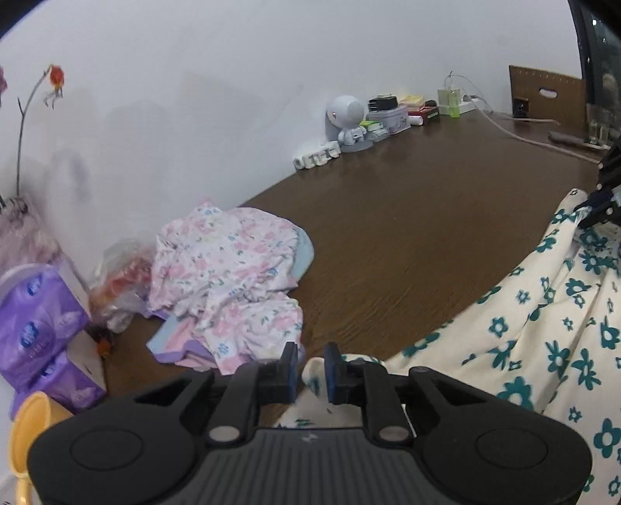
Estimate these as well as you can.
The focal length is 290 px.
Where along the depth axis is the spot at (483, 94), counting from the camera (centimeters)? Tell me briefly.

The spot at (483, 94) has a depth from the camera of 90.2 centimeters.

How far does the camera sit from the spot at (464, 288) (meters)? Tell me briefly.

The spot at (464, 288) appears at a camera distance of 0.242 meters.

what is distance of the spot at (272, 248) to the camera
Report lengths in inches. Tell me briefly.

From the viewpoint of this photo, the spot at (272, 248) is 12.8 inches away.

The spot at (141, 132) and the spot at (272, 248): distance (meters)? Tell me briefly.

Going straight from the spot at (141, 132) to the spot at (272, 248) covers 0.326 meters.

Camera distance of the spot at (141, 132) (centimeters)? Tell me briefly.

Looking through the camera, the spot at (141, 132) is about 37.8 centimeters away.

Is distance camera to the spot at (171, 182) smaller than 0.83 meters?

Yes

